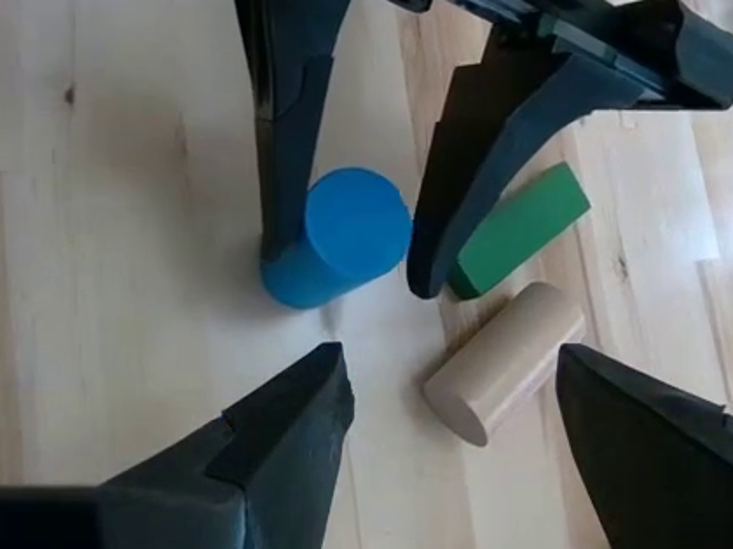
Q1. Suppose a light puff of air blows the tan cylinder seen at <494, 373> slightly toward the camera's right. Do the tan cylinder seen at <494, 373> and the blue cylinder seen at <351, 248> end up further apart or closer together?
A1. further apart

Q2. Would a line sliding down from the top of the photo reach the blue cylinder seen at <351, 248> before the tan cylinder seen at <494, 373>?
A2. yes

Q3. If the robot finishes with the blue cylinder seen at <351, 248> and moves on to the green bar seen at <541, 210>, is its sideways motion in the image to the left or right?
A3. right

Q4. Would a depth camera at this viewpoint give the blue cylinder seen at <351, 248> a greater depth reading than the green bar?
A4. no

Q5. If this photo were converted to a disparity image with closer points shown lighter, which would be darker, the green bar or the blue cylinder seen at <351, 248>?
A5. the green bar

